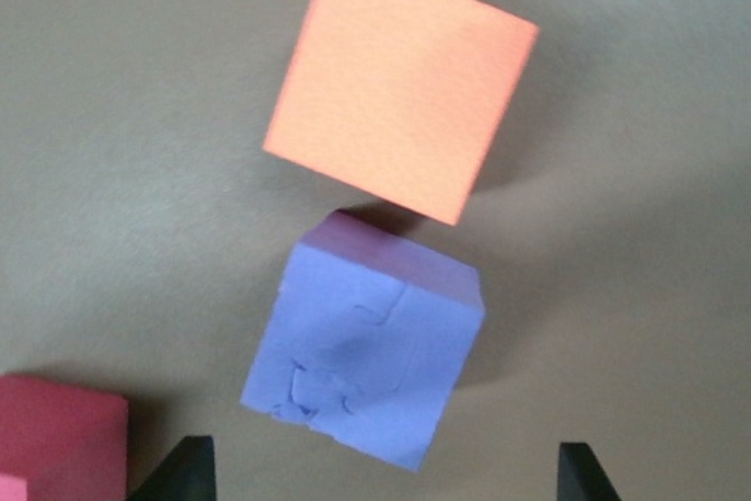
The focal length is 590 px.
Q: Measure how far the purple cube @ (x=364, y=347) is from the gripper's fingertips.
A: Looks like 3.7 centimeters.
